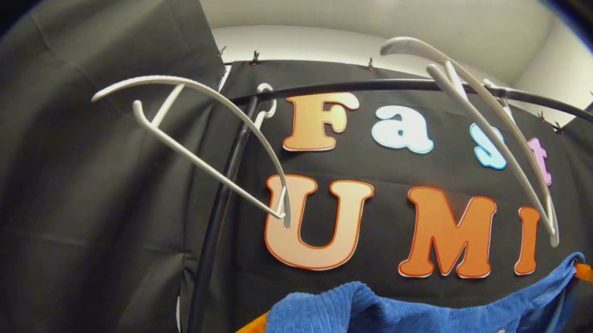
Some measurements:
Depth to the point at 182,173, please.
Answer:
71.4 cm
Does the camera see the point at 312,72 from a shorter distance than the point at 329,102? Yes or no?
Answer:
no
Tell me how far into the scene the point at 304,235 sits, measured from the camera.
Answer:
61.9 cm
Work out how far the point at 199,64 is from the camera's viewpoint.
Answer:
82.2 cm
